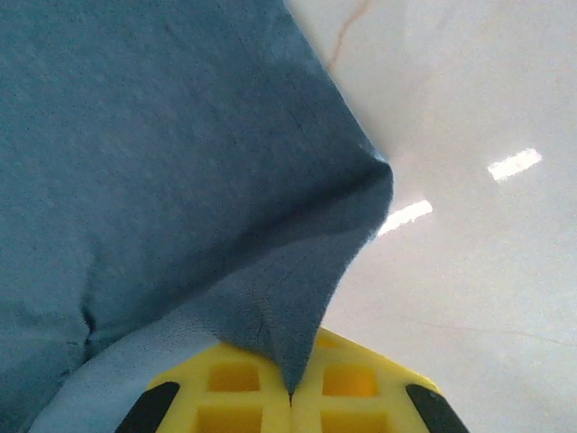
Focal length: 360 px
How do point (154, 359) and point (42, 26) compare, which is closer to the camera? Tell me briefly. Of point (154, 359) and point (42, 26), nearest the camera position is point (42, 26).
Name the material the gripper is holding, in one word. Fabric
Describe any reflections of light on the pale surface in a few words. Two bright white glare spots.
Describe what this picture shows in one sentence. Yellow gripper fingers pinch a piece of blue fabric lying on a shiny, pale surface with faint veins.
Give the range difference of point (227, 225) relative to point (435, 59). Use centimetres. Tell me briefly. The front-to-back separation from point (435, 59) back to point (227, 225) is 3.0 centimetres.
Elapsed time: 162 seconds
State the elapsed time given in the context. 162 seconds
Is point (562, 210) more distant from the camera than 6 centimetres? Yep.
